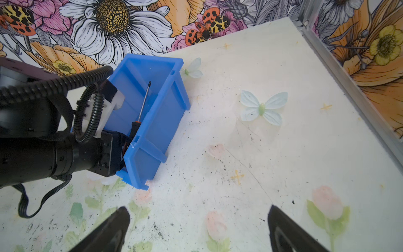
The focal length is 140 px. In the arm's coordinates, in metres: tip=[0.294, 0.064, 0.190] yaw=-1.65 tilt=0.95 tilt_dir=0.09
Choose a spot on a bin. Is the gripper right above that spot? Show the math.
Bin: pixel (168, 113)
Where the gripper would land: (219, 209)
Gap right in the picture ~ -0.089 m
Gap up in the picture ~ 0.169 m
Picture right, in the arm's axes = (cos(yaw), sin(yaw)) = (cos(-1.65), sin(-1.65)) = (-0.079, -0.997)
Picture up, in the arm's axes = (-sin(yaw), cos(yaw)) = (0.997, -0.079)
Move = gap right * picture right + gap up * picture up = -0.089 * (-0.079, -0.997) + 0.169 * (0.997, -0.079) = (0.176, 0.075) m
New position = tip + move = (0.294, 0.064) + (0.176, 0.075) = (0.470, 0.139) m
Distance to move = sqrt(0.176**2 + 0.075**2) = 0.191 m
Lined up (within 0.02 m)? 0.191 >= 0.02, so no
